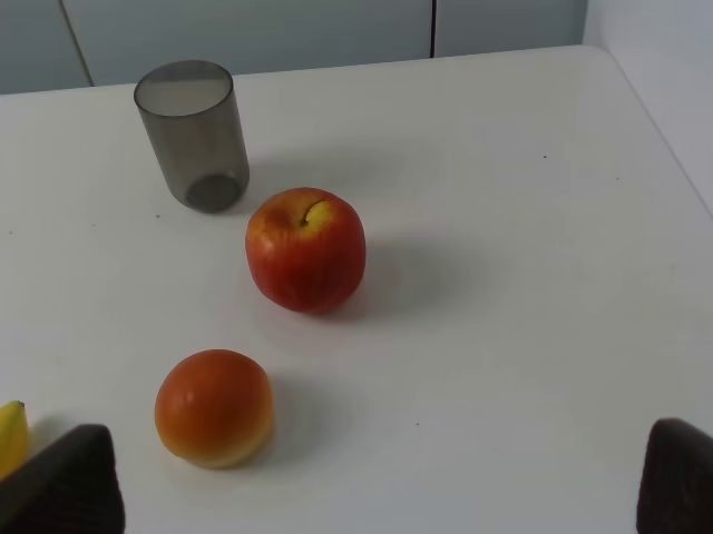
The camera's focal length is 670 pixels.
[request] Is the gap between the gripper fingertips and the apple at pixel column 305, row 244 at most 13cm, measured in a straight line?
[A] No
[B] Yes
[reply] [A]
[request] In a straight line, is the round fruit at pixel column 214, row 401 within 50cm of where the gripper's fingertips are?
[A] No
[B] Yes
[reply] [B]
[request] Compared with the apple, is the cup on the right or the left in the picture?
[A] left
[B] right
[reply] [A]
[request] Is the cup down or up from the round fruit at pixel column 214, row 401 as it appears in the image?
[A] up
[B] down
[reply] [A]
